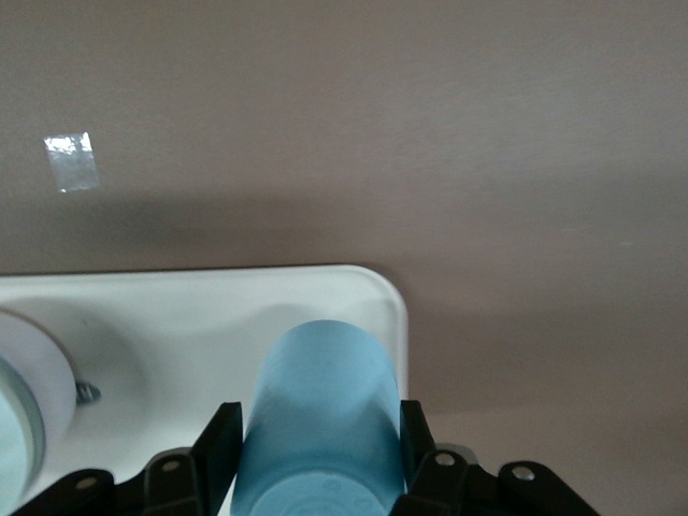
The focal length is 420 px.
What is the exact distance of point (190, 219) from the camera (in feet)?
0.778

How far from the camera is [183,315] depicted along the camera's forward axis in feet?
0.810

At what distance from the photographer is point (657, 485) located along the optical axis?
0.292 metres

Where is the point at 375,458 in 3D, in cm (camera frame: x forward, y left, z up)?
(12.5, -0.9, -5.9)

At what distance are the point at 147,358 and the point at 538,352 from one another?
0.800ft

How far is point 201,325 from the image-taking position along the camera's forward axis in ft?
0.816

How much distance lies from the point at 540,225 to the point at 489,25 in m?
0.116

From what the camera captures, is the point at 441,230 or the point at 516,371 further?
the point at 516,371

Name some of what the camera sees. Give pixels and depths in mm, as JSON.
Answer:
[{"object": "light blue cup", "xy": [320, 419], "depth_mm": 134}, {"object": "cream tray", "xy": [215, 312], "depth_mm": 247}]

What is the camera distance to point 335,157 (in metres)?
0.234

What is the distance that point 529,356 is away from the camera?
266 millimetres

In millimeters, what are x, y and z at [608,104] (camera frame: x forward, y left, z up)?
(236, -149, 90)

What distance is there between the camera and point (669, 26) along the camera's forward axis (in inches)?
9.00

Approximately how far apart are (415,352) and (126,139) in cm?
20.8

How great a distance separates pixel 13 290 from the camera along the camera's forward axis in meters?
0.237

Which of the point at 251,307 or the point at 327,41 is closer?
the point at 327,41

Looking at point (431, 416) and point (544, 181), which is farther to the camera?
point (431, 416)

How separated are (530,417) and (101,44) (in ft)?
1.106
